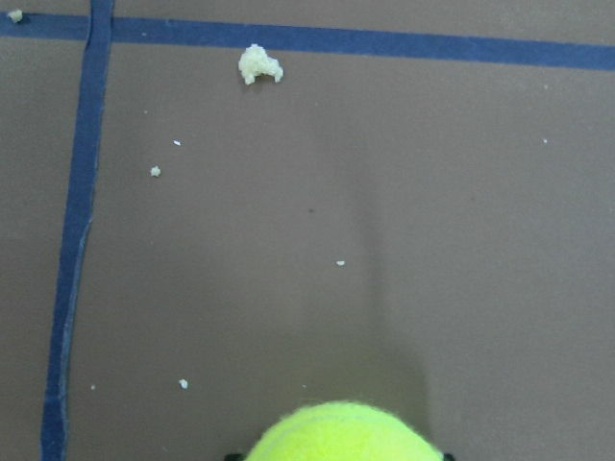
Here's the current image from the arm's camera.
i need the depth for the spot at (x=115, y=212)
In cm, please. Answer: 16 cm
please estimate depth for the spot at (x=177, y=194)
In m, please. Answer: 0.16 m
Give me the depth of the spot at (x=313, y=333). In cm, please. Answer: 16 cm
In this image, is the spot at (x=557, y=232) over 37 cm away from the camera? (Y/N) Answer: N
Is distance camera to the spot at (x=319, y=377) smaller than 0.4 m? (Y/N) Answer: Y
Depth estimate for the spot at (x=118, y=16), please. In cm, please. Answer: 17 cm
